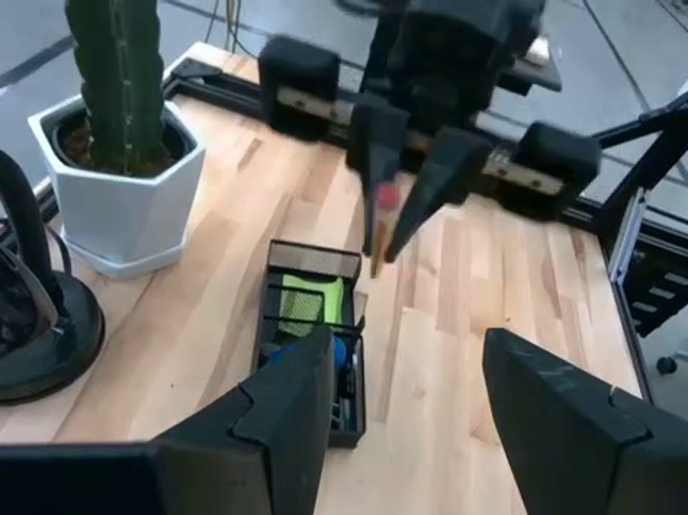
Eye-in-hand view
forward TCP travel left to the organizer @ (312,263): 41.0 cm.
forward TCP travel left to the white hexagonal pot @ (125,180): 29.3 cm.
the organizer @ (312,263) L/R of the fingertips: Left.
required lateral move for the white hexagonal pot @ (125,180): Left.
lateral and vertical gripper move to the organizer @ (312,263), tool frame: 7.5 cm to the left; 12.6 cm down.
